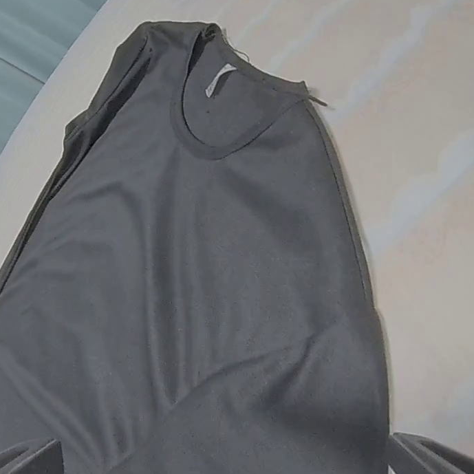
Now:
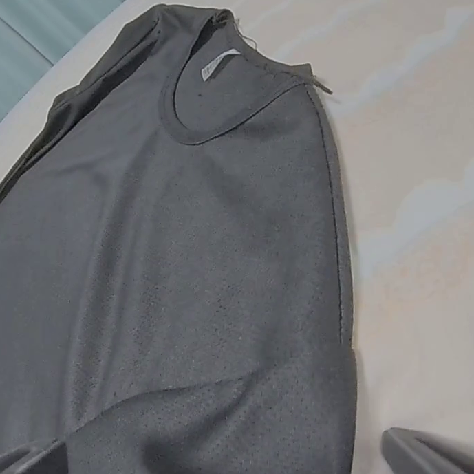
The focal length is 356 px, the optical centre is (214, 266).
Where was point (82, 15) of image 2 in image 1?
[60, 30]
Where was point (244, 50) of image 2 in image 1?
[239, 64]
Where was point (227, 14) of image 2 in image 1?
[214, 27]
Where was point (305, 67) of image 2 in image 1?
[301, 85]
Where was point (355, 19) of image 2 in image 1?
[333, 24]
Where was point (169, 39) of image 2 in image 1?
[162, 55]
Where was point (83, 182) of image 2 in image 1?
[119, 204]
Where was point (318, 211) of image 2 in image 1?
[331, 208]
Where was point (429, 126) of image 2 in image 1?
[408, 125]
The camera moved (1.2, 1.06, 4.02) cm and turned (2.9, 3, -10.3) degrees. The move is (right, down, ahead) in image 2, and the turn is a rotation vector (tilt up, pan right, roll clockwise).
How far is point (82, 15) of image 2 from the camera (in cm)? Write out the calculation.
In image 1: (60, 30)
Lens distortion: too large to triangulate
Estimated depth ≈ 128.4 cm
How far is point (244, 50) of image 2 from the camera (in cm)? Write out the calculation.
In image 1: (239, 64)
Lens distortion: too large to triangulate
Estimated depth ≈ 22.4 cm
